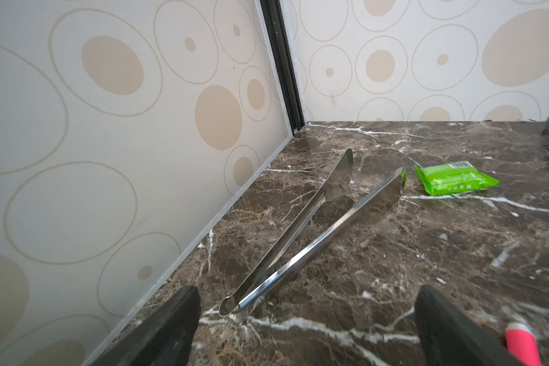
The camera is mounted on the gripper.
- Where's the green packet seen at (455, 177) relative to the claw, left or right?
- Right.
- Along the line the hand is pointing, how far ahead of the fingertips does the green packet seen at (455, 177) lie?
- About 17.9 cm.
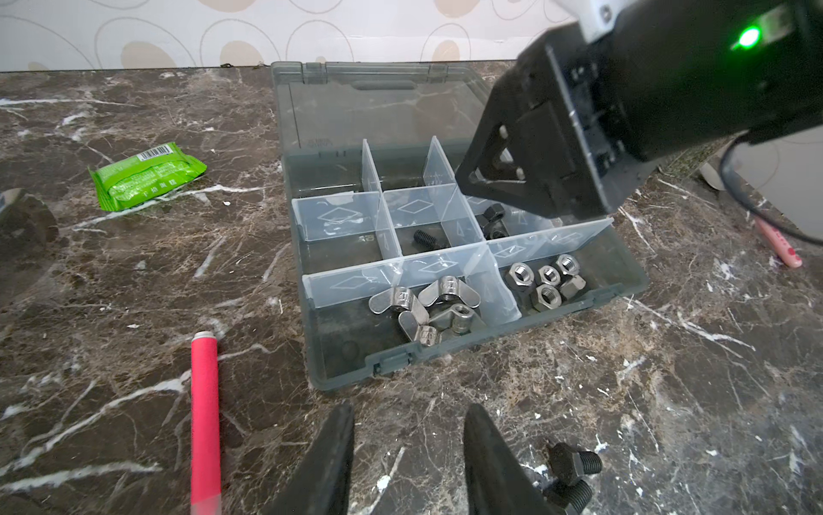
- Where's the pink-red tube seen at (204, 344) relative to the claw, left or right?
- Left.
- Along the line the hand is pointing, how far ahead of the fingertips does the pink-red tube seen at (204, 344) lie?
- About 9.9 cm.
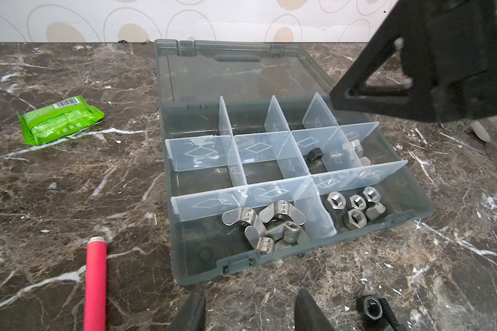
- Where's the black nut seen at (314, 155) relative to the claw, left or right?
- Right.
- Along the line the hand is pointing, how far ahead of the fingertips does the black nut seen at (314, 155) lie?
- About 21.9 cm.
